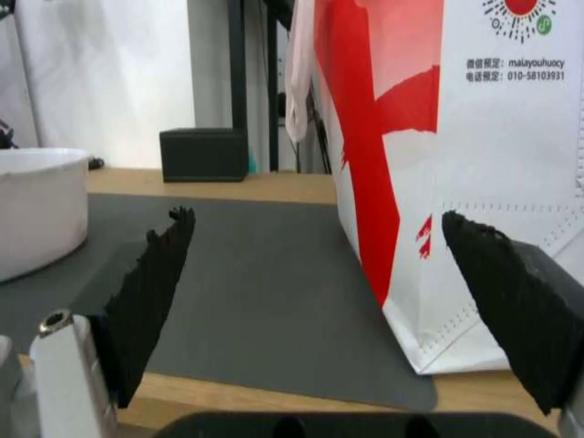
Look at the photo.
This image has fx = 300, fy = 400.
Of the spot at pixel (89,63) and the spot at pixel (151,216), which is a longer way from the camera?
The spot at pixel (89,63)

Is it the case that the spot at pixel (358,64) is closer to the camera than the spot at pixel (19,78)? Return a boolean.
True

Guess how far the spot at pixel (447,347) is from the lens. (in m)
About 0.209 m

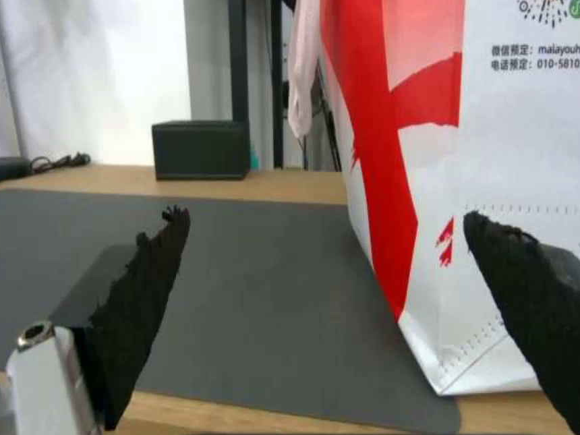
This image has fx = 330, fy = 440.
Of the spot at pixel (510,136) and the spot at pixel (11,317), which is a longer way from the camera?
The spot at pixel (11,317)

Is it the case that the spot at pixel (439,160) is closer to the camera than the spot at pixel (23,181)? Return a boolean.
True

Guess how far the spot at pixel (420,130) is from the lens. (in m)
About 0.199 m

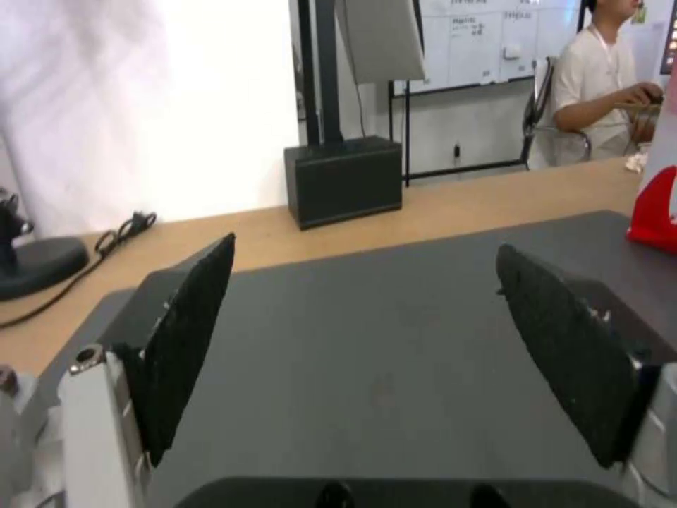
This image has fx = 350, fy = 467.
Of the spot at pixel (64,216) and the spot at pixel (587,384), which is a longer way from the camera?
The spot at pixel (64,216)

Is it the case that the spot at pixel (241,467) is closer to the camera than the spot at pixel (473,139)? Return a boolean.
True

Guess how far the spot at pixel (516,87) is from the lens. (in m)
About 3.079 m

